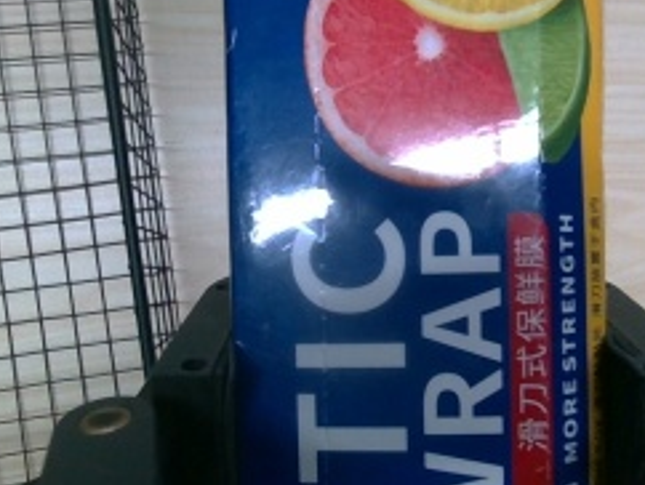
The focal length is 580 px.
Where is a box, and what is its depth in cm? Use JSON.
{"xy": [417, 89], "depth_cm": 7.3}
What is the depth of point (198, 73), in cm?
24.1
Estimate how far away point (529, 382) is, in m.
0.073
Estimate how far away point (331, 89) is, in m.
0.073
